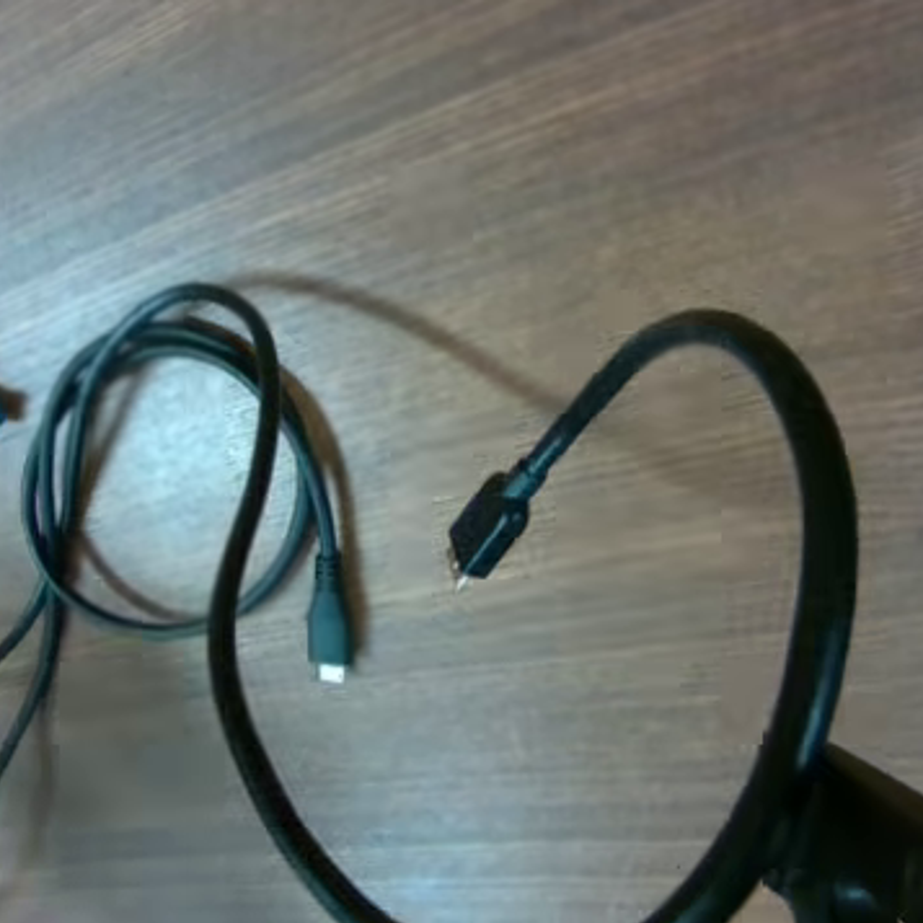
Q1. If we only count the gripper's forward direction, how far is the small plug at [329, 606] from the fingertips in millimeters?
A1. 167

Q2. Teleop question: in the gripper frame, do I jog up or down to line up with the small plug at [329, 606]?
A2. down

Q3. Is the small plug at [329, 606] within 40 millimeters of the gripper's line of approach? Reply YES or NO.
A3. NO.

